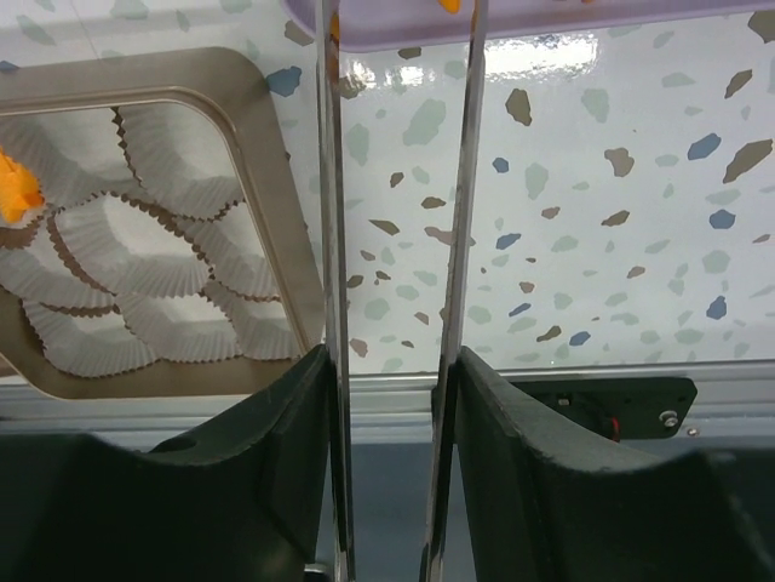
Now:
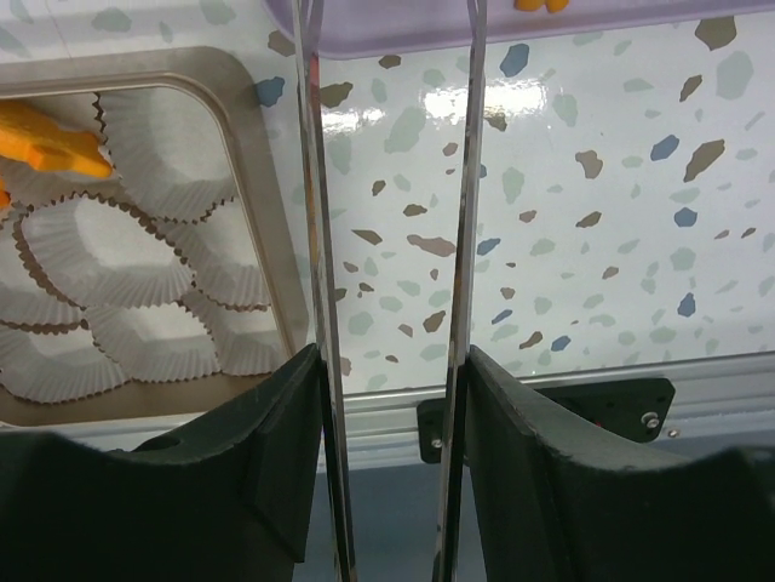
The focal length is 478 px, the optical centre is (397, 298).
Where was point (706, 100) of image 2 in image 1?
[755, 96]
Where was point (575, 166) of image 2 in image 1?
[604, 163]
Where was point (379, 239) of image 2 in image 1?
[397, 230]
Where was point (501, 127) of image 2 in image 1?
[526, 122]
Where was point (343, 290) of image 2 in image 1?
[360, 277]
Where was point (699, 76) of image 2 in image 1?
[749, 71]
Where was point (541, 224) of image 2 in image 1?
[565, 221]
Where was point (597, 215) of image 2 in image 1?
[625, 214]
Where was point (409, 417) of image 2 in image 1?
[423, 399]
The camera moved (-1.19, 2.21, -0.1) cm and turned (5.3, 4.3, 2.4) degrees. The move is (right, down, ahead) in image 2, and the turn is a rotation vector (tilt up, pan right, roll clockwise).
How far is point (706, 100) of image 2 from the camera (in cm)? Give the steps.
Same point in image 1: (755, 96)
Lens distortion: small
Without the rotation = (755, 96) rotated by (-5.3, -4.3, -2.4) degrees = (684, 142)
Parallax in y = 142 - 100 = 42 px
Pixels from centre = 142 - 298 = -156 px
Depth = (focal length * move down - pixels from centre * move ahead) / parallax = (478 * 2.21 - (-156) * (-0.1)) / 42 = (1056.38 - 15.6) / 42 = 1040.78 / 42 = 24.8 cm
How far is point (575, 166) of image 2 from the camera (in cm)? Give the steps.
Same point in image 1: (604, 163)
Lens distortion: small
Without the rotation = (604, 163) rotated by (-5.3, -4.3, -2.4) degrees = (554, 205)
Parallax in y = 205 - 166 = 39 px
Pixels from centre = 205 - 298 = -93 px
Depth = (focal length * move down - pixels from centre * move ahead) / parallax = (478 * 2.21 - (-93) * (-0.1)) / 39 = (1056.38 - 9.3) / 39 = 1047.08 / 39 = 26.8 cm
